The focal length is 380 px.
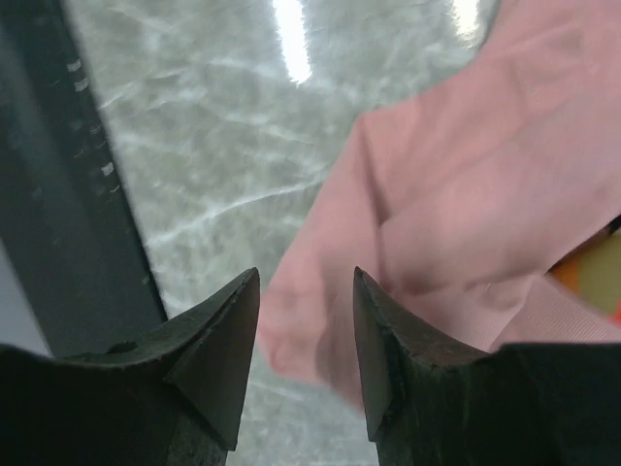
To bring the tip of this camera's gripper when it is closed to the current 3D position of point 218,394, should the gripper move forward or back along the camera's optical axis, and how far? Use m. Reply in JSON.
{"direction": "back", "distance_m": 0.058}

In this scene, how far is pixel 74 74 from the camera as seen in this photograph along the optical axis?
232 mm

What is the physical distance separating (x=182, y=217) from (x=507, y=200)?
0.619 ft

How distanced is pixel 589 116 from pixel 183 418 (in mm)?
177

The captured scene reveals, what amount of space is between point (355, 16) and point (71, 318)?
294 mm

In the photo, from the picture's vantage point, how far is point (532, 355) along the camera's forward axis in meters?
0.033

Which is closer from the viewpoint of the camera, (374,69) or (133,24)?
(374,69)

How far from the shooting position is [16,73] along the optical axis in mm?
238

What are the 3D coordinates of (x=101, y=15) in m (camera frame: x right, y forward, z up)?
(-0.125, 0.217, 0.124)

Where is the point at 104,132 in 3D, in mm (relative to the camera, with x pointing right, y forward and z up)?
(-136, 240, 63)

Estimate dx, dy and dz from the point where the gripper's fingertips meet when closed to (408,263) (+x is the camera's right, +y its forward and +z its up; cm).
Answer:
(5.0, 4.1, 0.2)

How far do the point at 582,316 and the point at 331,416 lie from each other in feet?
0.580

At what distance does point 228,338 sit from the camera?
3.89 inches

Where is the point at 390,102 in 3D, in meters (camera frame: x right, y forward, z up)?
(0.037, 0.196, 0.066)

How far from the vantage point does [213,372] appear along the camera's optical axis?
87 mm

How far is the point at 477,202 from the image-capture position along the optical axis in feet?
0.564

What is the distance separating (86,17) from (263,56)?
11.1 centimetres

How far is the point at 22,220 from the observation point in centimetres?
27.3

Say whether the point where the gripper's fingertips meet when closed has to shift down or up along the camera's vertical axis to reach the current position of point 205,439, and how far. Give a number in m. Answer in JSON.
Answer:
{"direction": "down", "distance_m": 0.026}

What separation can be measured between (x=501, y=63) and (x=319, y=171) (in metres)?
0.102

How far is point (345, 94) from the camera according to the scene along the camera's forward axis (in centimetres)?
20.0

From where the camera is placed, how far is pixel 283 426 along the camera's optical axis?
28.3 cm

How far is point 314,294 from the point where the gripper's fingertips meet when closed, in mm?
68

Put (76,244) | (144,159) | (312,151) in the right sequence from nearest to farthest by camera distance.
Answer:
(312,151)
(144,159)
(76,244)

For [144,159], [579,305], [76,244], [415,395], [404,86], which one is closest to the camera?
[415,395]

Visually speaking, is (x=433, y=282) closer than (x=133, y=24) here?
Yes

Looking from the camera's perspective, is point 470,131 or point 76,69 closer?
point 470,131
